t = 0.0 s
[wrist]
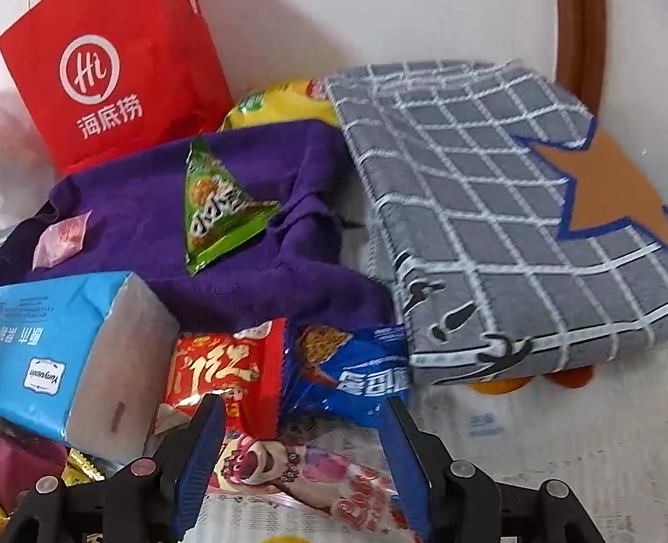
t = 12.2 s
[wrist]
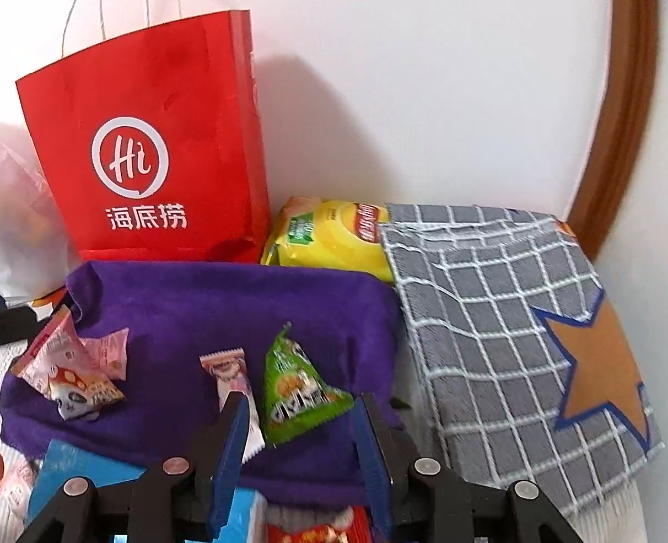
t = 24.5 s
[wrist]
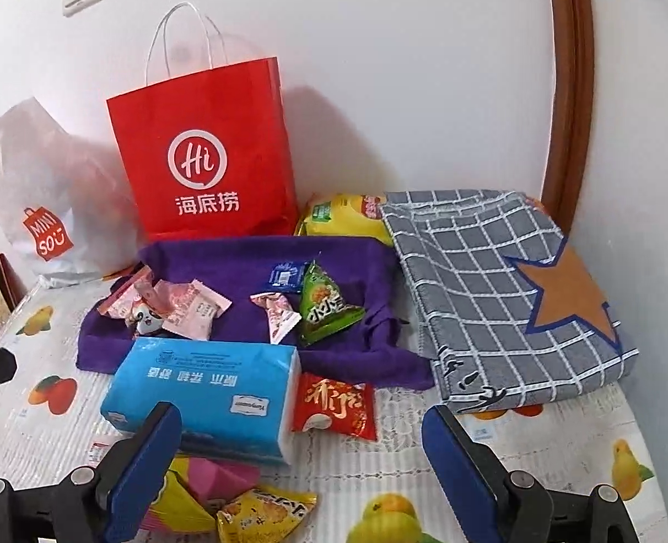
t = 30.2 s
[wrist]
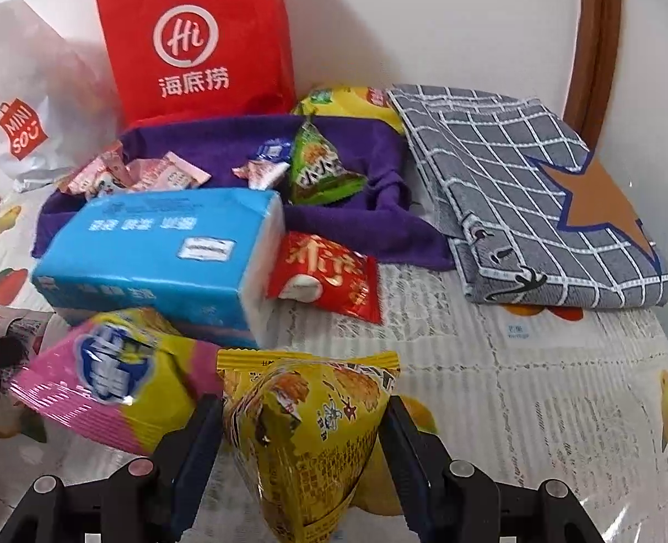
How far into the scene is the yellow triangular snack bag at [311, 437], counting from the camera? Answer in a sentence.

From where the picture was taken, the yellow triangular snack bag at [311, 437] is about 0.077 m away.

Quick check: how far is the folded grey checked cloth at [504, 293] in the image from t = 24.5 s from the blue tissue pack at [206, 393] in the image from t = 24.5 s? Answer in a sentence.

The actual distance between the folded grey checked cloth at [504, 293] in the image from t = 24.5 s and the blue tissue pack at [206, 393] in the image from t = 24.5 s is close to 0.334 m.

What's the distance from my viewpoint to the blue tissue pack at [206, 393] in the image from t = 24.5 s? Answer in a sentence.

Looking through the camera, the blue tissue pack at [206, 393] in the image from t = 24.5 s is about 0.223 m away.

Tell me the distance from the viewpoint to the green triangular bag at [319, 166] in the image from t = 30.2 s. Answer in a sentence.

The camera sees the green triangular bag at [319, 166] in the image from t = 30.2 s at a depth of 0.269 m.

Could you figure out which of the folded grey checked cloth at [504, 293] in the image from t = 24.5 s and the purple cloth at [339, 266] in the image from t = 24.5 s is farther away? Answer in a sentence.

Of the folded grey checked cloth at [504, 293] in the image from t = 24.5 s and the purple cloth at [339, 266] in the image from t = 24.5 s, the more distant from the viewpoint is the purple cloth.

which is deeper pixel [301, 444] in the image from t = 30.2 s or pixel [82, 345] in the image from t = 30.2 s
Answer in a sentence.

Of pixel [301, 444] in the image from t = 30.2 s and pixel [82, 345] in the image from t = 30.2 s, the one farther from the camera is pixel [82, 345] in the image from t = 30.2 s.

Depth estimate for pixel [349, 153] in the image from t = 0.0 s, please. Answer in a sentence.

The depth of pixel [349, 153] in the image from t = 0.0 s is 0.268 m.

